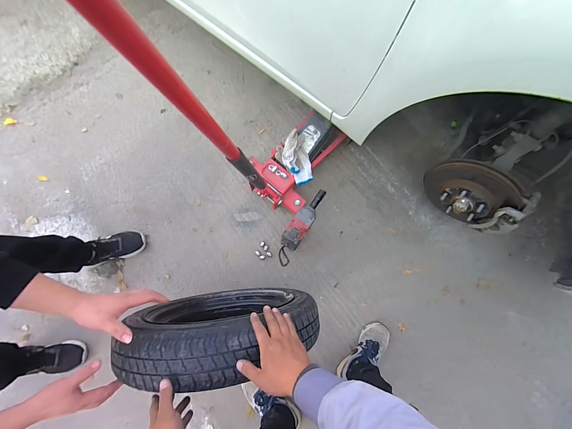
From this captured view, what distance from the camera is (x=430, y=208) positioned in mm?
1189

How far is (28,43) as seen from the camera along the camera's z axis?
1364mm

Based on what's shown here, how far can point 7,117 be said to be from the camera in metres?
1.265

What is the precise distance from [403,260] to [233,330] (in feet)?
2.917

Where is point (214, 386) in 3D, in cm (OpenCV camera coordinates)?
(-14.1, 33.8, 49.0)

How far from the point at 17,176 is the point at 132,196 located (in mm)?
542

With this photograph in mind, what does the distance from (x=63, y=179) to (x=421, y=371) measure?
181.9cm

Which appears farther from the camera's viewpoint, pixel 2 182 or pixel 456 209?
pixel 2 182

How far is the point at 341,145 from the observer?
4.120ft

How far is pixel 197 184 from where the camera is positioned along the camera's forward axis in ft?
3.862

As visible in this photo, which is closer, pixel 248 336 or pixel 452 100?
pixel 248 336

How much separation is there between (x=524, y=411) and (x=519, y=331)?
297 mm

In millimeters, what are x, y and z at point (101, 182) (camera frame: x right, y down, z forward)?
(-865, -148, 1170)

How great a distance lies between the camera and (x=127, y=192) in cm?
116.6

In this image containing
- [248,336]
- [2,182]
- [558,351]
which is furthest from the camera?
[2,182]

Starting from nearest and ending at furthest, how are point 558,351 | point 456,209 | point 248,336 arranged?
point 248,336 < point 456,209 < point 558,351

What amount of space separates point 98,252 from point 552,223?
6.479 ft

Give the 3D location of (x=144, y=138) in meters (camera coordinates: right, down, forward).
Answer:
(-0.680, -0.365, 1.201)

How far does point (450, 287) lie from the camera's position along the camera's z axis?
3.684 ft

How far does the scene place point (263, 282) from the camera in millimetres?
1079

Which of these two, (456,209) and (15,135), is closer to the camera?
(456,209)

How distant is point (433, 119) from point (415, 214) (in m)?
0.525

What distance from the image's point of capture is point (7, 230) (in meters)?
1.114
